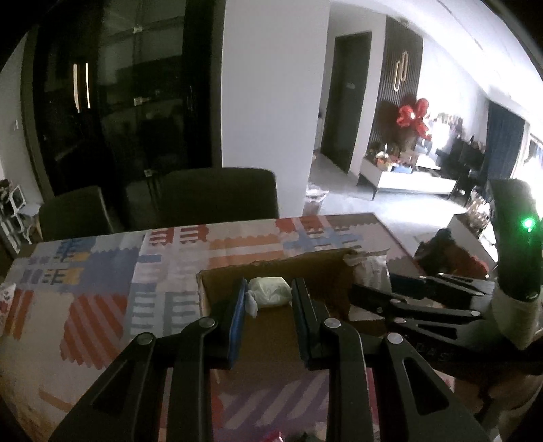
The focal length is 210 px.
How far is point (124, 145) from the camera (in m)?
1.046
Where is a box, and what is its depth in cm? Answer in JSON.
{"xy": [319, 269], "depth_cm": 31.3}
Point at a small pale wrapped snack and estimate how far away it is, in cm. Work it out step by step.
Position in the image: (270, 292)
Opposite edges: (258, 277), (271, 306)
Apparent span = sqrt((271 - 258)**2 + (306 - 277)**2) = 32 px
Actual span ~ 2.1 cm
Depth = focal length * actual span / apparent span = 210 * 2.1 / 32 = 13.8 cm
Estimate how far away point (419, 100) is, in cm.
171.1
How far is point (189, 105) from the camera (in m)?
1.006
